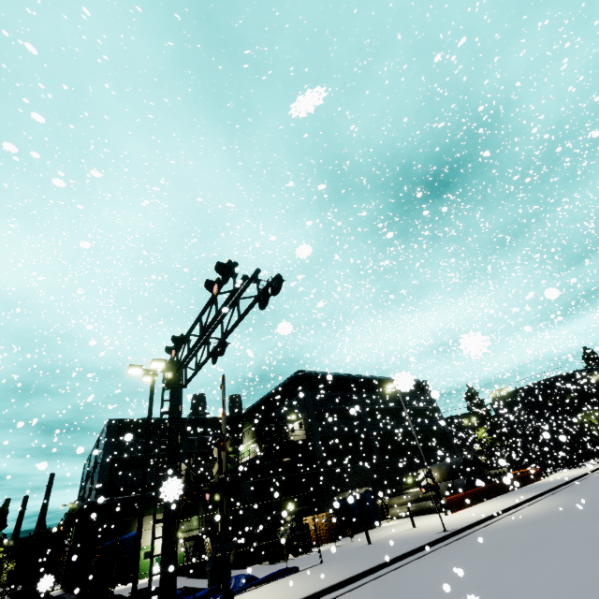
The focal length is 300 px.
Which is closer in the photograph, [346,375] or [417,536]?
[417,536]

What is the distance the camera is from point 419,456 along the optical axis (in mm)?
36688

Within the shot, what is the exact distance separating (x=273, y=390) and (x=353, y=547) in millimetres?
16082

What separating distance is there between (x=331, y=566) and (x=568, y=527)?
997 centimetres

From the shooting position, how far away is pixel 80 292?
8.82 metres

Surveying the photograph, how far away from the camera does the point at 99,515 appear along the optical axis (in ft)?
96.9

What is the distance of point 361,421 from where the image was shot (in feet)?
114

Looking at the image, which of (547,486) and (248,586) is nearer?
(248,586)

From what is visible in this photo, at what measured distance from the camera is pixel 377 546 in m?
16.1

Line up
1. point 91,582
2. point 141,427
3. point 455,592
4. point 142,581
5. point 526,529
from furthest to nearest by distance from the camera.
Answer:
point 141,427 > point 142,581 > point 91,582 > point 526,529 > point 455,592

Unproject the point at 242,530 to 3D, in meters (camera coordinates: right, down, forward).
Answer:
(-4.12, 16.77, 21.77)

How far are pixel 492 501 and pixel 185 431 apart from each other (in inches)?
1307

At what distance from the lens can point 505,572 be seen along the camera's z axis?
28.9 feet

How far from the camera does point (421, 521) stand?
75.3ft

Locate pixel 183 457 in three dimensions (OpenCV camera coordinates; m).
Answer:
(-14.09, 19.22, 36.50)

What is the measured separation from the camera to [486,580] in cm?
852

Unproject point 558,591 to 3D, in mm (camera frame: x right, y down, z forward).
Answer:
(5940, 6692, 6875)

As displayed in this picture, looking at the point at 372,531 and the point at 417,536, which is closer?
the point at 417,536

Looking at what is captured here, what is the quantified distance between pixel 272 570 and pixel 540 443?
170 ft

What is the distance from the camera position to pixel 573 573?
7652mm

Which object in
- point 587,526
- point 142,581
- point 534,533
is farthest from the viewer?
point 142,581

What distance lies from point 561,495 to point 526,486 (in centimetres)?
1070

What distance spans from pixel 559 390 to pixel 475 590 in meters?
55.4
